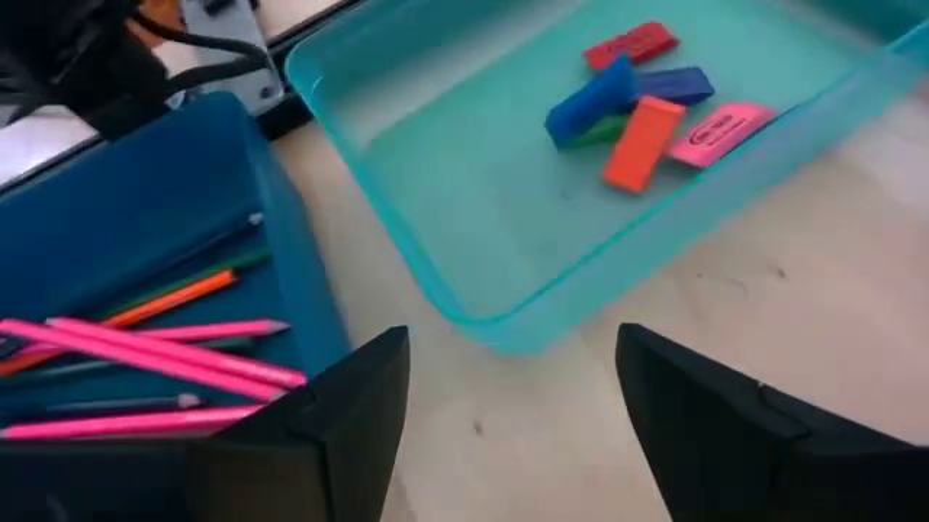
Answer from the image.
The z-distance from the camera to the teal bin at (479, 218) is 24.0 cm.
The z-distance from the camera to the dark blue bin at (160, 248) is 28.1 cm.
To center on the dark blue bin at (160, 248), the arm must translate left.
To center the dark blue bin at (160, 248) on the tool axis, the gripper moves 19.5 cm left and 3.5 cm down.
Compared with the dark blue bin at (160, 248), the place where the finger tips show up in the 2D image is lower.
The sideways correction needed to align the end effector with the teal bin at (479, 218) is 0.4 cm left.
